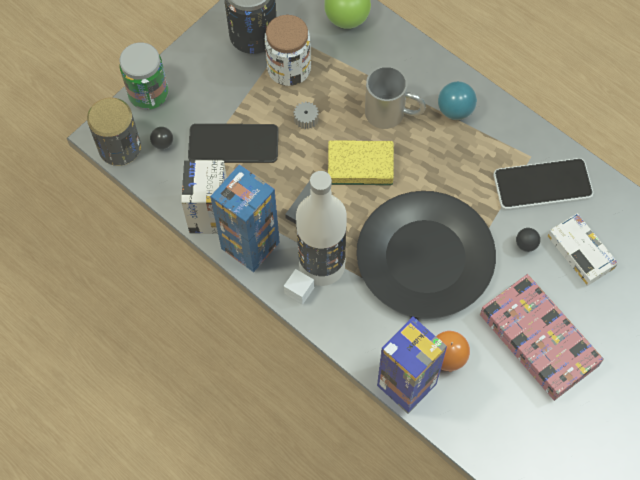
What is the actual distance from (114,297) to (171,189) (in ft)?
2.16

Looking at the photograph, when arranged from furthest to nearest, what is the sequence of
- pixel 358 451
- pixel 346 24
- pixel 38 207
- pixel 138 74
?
pixel 38 207, pixel 358 451, pixel 346 24, pixel 138 74

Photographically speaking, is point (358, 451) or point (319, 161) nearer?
point (319, 161)

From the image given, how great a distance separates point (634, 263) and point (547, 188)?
0.19m

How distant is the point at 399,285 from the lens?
1.90 meters

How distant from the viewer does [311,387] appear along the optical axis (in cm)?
248.5

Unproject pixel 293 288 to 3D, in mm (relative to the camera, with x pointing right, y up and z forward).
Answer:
(-42, -78, 1870)

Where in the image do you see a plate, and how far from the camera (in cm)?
(426, 254), 192.6 cm

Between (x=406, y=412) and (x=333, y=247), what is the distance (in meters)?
0.28

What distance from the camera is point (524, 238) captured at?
74.85 inches

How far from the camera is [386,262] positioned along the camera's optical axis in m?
1.92

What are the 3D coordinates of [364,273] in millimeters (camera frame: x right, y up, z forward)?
(72, -54, 1900)

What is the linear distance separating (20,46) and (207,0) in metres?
0.47

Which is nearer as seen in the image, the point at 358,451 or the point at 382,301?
the point at 382,301

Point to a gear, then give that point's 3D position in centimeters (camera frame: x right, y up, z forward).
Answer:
[306, 115], at (-2.3, 21.5, 201.6)

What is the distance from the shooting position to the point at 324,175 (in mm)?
1654

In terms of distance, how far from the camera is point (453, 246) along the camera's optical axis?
76.07 inches

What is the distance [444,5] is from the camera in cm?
288.9

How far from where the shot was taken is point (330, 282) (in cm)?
190.3
